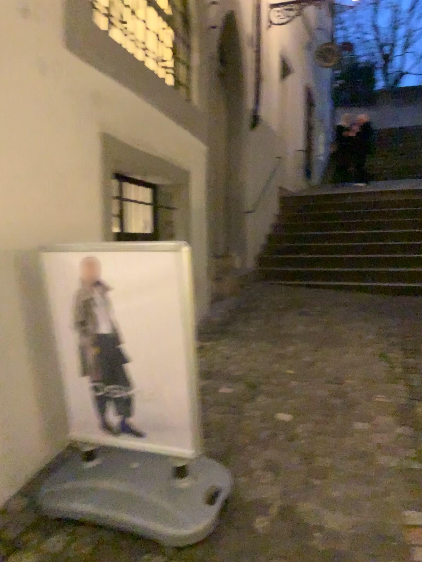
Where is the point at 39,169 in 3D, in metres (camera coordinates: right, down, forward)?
(-0.80, -0.50, 2.21)

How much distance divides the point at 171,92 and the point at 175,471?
2988 millimetres

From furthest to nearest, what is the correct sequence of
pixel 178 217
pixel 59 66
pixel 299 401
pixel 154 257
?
pixel 178 217 > pixel 299 401 > pixel 59 66 > pixel 154 257

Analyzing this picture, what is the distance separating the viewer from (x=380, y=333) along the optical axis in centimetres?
415

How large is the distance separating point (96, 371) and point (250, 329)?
2.54 meters

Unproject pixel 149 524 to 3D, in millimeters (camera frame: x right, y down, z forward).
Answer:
(-229, 945, 1778)

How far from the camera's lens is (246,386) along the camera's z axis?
3164 mm

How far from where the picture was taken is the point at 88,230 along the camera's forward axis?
2.64 metres

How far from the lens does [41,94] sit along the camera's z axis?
7.24 ft

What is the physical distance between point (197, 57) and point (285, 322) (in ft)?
8.97

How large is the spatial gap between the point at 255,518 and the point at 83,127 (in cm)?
209

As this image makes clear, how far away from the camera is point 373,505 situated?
1955 millimetres

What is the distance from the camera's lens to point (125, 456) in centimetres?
205

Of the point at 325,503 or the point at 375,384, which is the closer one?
the point at 325,503

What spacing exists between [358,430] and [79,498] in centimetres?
148

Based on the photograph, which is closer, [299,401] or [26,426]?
[26,426]

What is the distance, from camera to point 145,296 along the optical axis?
1.84 metres

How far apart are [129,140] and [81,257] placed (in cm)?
146

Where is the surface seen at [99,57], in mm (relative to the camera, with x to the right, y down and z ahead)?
(-638, -1250, 2699)

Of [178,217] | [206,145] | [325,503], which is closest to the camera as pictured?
[325,503]

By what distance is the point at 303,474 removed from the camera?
2168 mm

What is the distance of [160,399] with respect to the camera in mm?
1931
